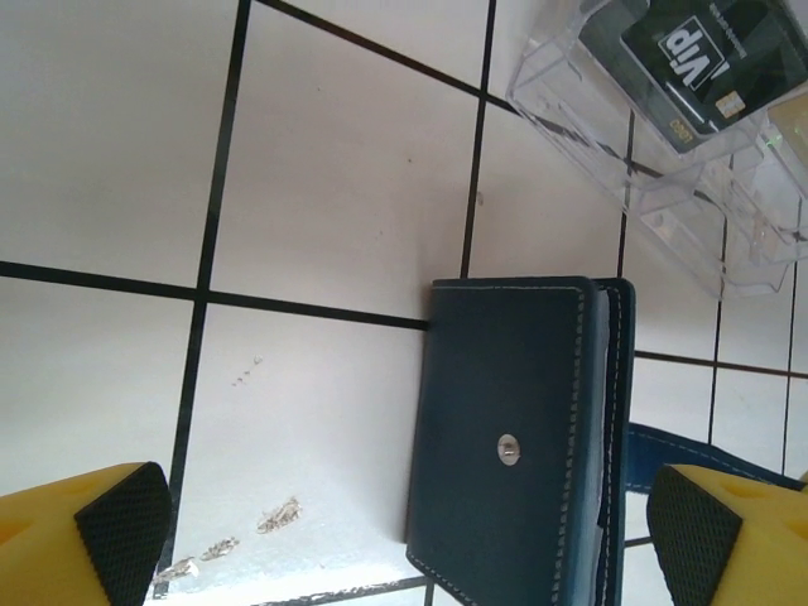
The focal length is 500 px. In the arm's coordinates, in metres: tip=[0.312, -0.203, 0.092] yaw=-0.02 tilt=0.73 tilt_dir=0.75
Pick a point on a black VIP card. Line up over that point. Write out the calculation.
Black VIP card: at (688, 51)
Spot straight below the gripper: (269, 413)
Gap right in the picture ~ 0.155 m
Gap up in the picture ~ 0.141 m
Picture right, in the arm's axes = (cos(yaw), sin(yaw)) = (cos(-0.02), sin(-0.02)) = (1.000, -0.020)
Picture up, in the arm's axes = (-sin(yaw), cos(yaw)) = (0.020, 1.000)
Move = gap right * picture right + gap up * picture up = 0.155 * (1.000, -0.020) + 0.141 * (0.020, 1.000) = (0.158, 0.138) m
New position = tip + move = (0.312, -0.203) + (0.158, 0.138) = (0.470, -0.065) m
Length of the move = sqrt(0.158**2 + 0.138**2) = 0.210 m
Lined up to begin with (within 0.02 m)? 0.210 >= 0.02, so no
